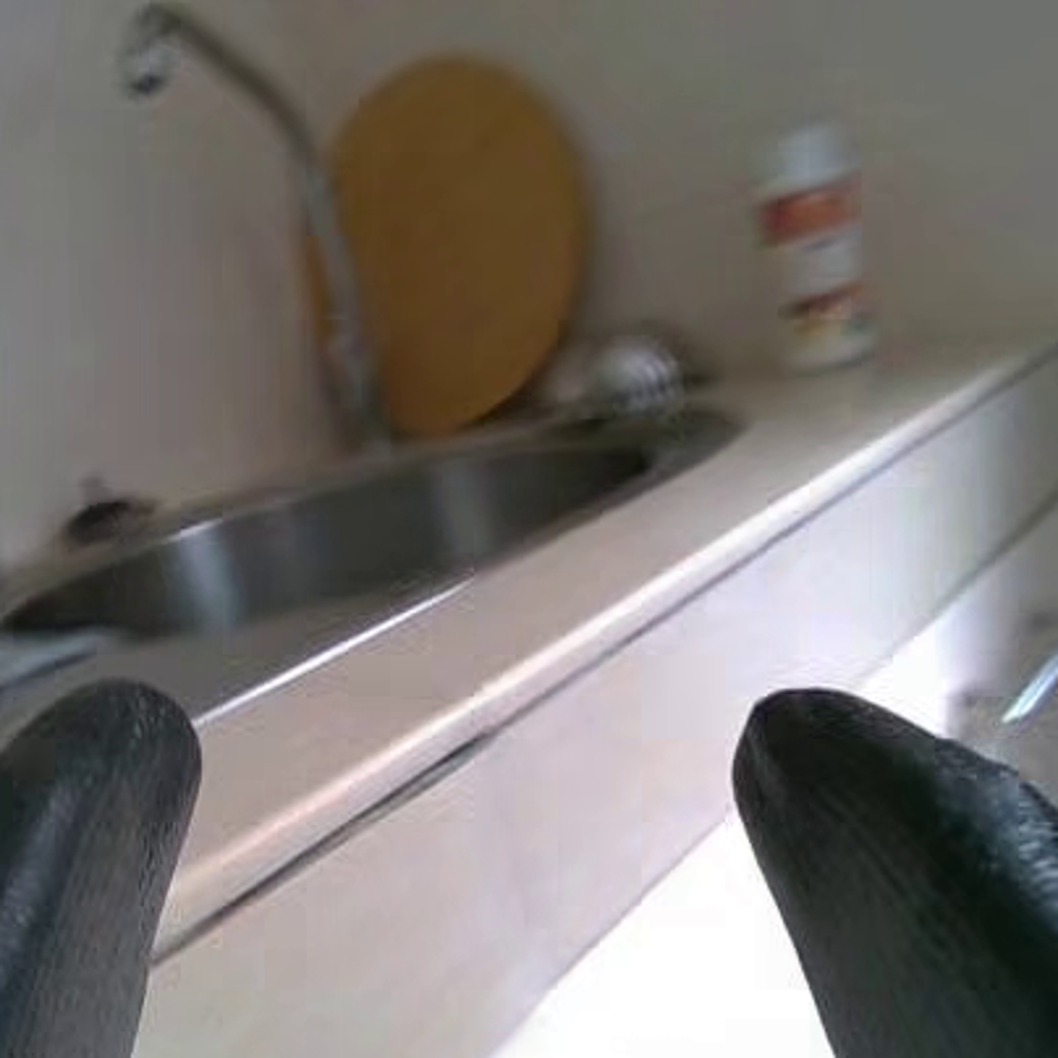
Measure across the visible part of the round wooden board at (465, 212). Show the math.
Physical size ~ 28.3 cm
Endpoints: (430, 62), (508, 396)
Size in pixels = sqrt((508 - 430)**2 + (396 - 62)**2) = 343 px
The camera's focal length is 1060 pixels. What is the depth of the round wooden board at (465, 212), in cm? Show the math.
Depth = focal length * physical size / size in pixels = 1060 * 28.3 / 343 = 87.5 cm
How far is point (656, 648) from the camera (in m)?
0.317
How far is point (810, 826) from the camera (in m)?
0.086
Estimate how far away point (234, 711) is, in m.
0.295
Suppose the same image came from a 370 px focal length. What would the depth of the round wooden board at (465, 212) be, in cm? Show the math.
Depth = focal length * physical size / size in pixels = 370 * 28.3 / 343 = 30.5 cm
